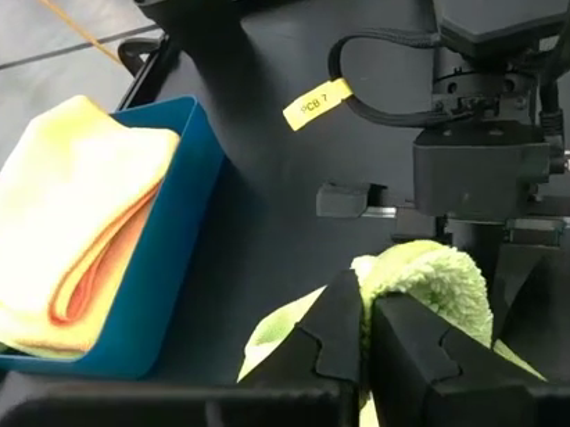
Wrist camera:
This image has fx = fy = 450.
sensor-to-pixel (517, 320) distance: 256 mm
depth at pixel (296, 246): 362 mm
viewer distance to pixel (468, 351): 64 mm
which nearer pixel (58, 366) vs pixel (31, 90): pixel (58, 366)
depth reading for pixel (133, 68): 673 mm
